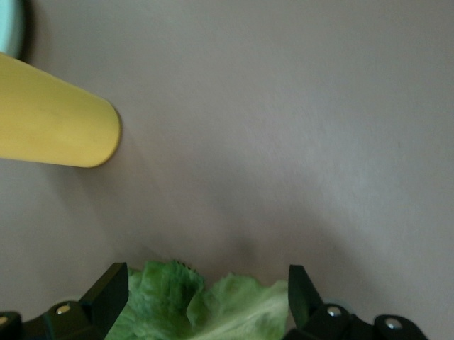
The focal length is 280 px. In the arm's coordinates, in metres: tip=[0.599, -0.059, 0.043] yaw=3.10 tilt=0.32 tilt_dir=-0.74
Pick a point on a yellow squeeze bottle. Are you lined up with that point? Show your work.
Yellow squeeze bottle: at (55, 123)
Where the gripper would land: (227, 255)
Error right in the image ≈ -0.097 m
Error up in the image ≈ 0.092 m
Image right, in the arm's axes = (cos(yaw), sin(yaw)) = (cos(3.10), sin(3.10)) = (-0.999, 0.042)
Image up, in the arm's axes = (-sin(yaw), cos(yaw)) = (-0.042, -0.999)
Move = error right × image right + error up × image up = -0.097 × (-0.999, 0.042) + 0.092 × (-0.042, -0.999) = (0.093, -0.096) m
Target = tip + move = (0.599, -0.059) + (0.093, -0.096) = (0.692, -0.155) m
Distance to move = √(0.093² + (-0.096)²) = 0.134 m
Lined up (within 0.02 m)? 0.134 ≥ 0.02, so no
